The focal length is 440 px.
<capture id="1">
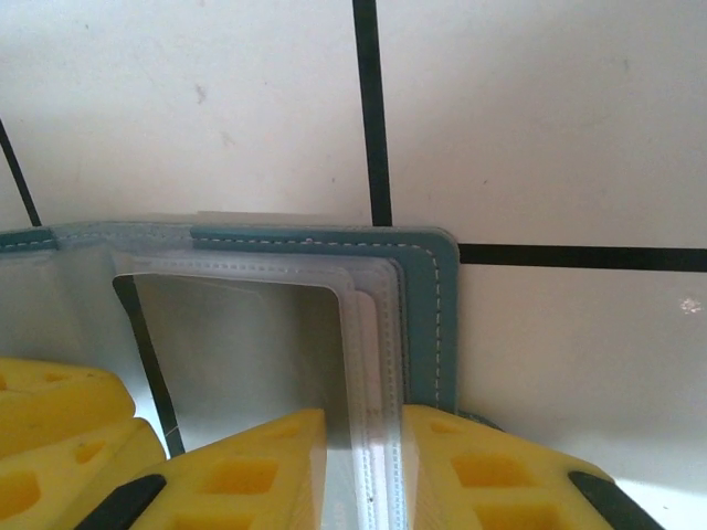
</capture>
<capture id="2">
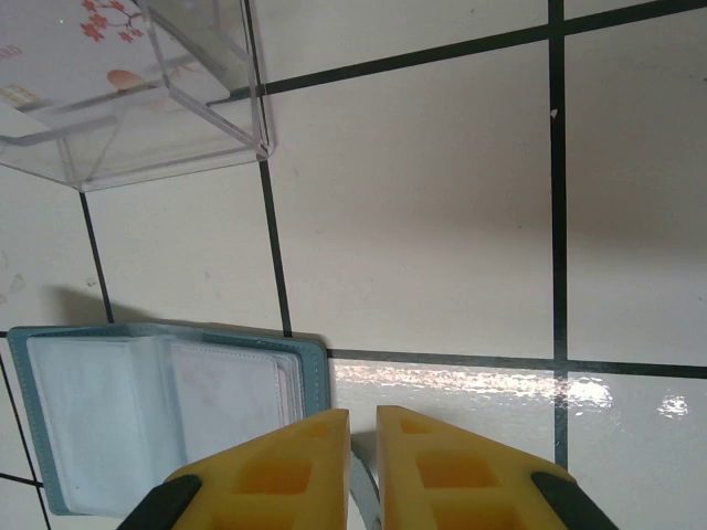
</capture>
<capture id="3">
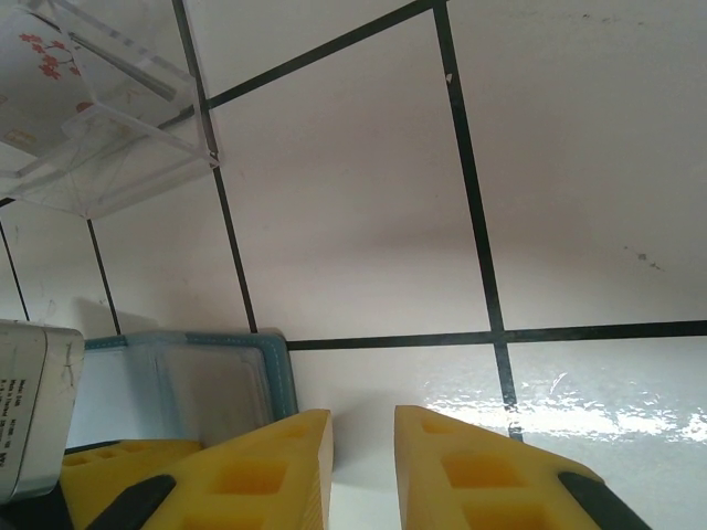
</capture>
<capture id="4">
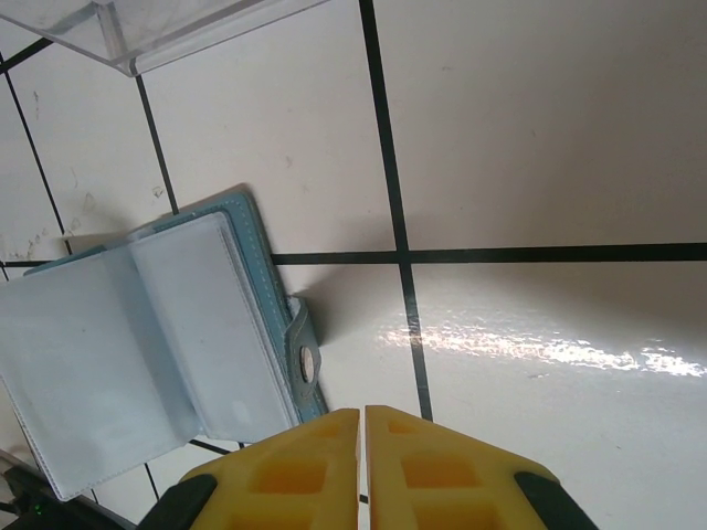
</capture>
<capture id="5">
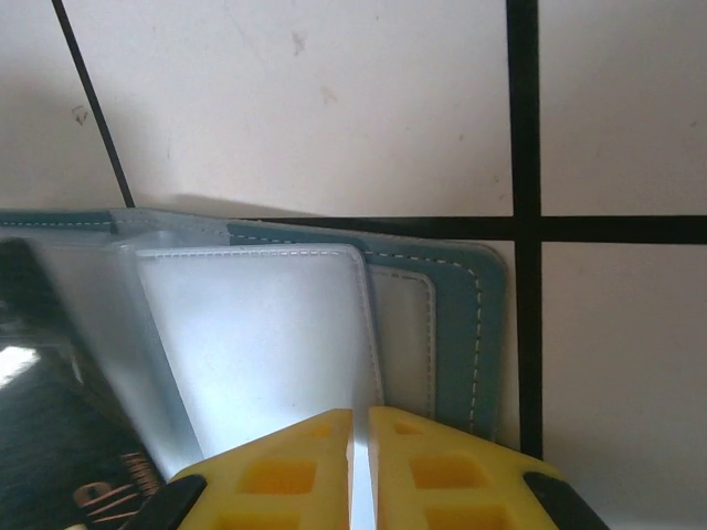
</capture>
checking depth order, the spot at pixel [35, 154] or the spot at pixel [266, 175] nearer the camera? The spot at pixel [266, 175].
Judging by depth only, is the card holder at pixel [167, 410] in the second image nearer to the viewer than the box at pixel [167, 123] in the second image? No.
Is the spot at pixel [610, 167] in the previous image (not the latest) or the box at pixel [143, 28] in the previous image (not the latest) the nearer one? The spot at pixel [610, 167] in the previous image (not the latest).
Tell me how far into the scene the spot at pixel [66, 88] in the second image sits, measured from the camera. 15.3 centimetres.
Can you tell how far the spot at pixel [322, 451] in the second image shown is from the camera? 7.0 centimetres.
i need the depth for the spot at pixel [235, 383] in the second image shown 17.9 centimetres.
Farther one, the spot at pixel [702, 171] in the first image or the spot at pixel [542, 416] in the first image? The spot at pixel [542, 416] in the first image.
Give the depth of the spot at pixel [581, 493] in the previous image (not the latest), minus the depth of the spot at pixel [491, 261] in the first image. 4.3 centimetres.
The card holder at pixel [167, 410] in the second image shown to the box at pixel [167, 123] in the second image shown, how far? 12.6 centimetres.
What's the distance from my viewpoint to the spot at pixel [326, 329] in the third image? 16.4 centimetres.
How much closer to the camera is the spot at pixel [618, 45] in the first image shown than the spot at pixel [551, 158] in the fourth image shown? 3.9 centimetres.
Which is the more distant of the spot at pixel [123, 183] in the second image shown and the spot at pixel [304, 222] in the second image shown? The spot at pixel [123, 183] in the second image shown.
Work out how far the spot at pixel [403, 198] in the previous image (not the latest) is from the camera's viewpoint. 12.2 centimetres.
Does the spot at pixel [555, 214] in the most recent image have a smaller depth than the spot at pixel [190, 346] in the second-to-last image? Yes.
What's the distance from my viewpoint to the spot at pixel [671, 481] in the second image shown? 13.6 centimetres.
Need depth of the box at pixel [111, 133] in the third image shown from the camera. 18.4 centimetres.
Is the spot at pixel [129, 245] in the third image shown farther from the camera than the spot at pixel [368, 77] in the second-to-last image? Yes.
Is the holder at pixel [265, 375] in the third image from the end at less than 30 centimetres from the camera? Yes.
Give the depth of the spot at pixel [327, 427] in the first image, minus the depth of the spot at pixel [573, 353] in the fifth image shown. 3.0 centimetres.
